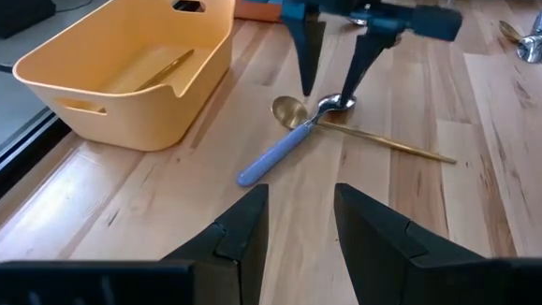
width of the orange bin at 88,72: 20.5 cm
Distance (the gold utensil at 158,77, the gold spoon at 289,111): 16.8 cm
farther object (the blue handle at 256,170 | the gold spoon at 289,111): the gold spoon
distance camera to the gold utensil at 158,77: 36.2 cm
